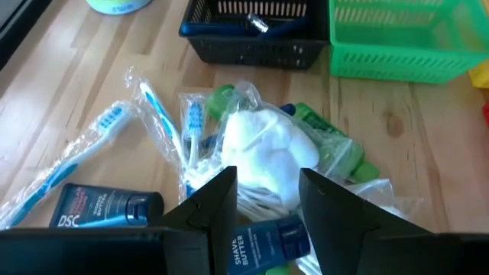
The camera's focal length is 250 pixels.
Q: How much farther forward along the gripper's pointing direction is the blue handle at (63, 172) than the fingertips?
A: 11.0 centimeters.
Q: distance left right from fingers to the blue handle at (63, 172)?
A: 18.3 centimeters left.
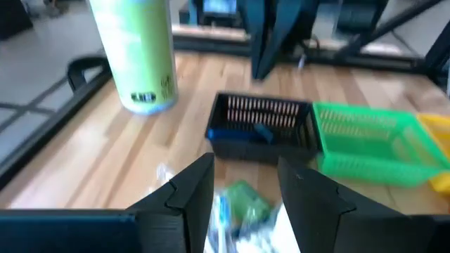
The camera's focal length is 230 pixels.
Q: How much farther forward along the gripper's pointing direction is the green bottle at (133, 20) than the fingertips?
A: 23.4 centimeters.
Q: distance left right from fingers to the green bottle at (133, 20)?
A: 13.4 centimeters left.
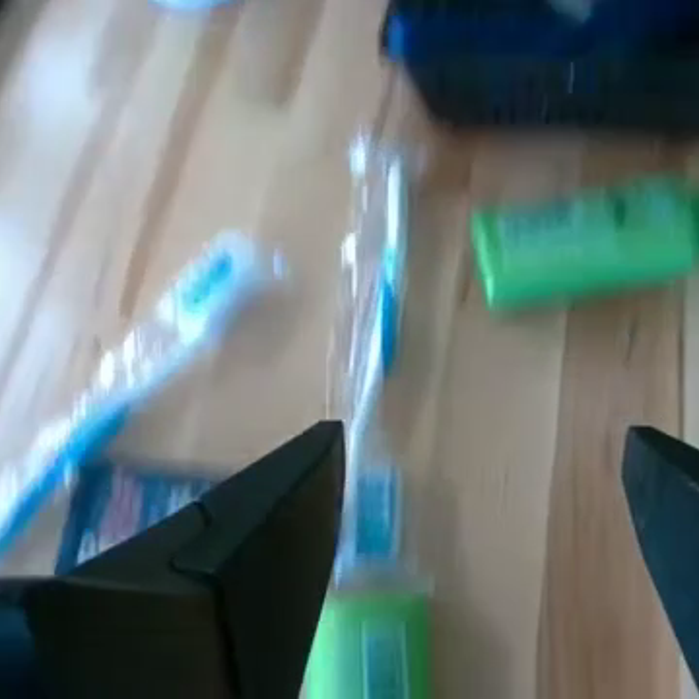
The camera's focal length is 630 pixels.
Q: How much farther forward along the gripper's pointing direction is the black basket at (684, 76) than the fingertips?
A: 14.3 centimeters.
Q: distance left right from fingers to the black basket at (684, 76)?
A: 7.8 centimeters right.
